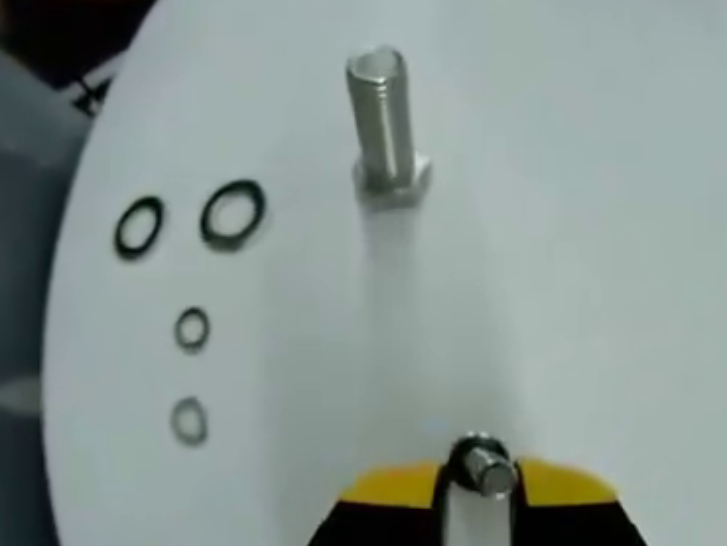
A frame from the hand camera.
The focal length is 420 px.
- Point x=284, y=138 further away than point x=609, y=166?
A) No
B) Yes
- B
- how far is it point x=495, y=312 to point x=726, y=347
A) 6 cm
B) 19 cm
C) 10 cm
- C
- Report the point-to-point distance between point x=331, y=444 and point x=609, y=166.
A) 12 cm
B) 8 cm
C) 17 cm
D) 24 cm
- C
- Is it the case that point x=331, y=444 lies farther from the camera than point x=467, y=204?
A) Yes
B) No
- B
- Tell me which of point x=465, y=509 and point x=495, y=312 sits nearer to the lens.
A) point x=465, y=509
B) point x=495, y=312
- A
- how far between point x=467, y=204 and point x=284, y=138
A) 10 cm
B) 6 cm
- A
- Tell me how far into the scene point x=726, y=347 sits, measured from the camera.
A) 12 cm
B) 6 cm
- A
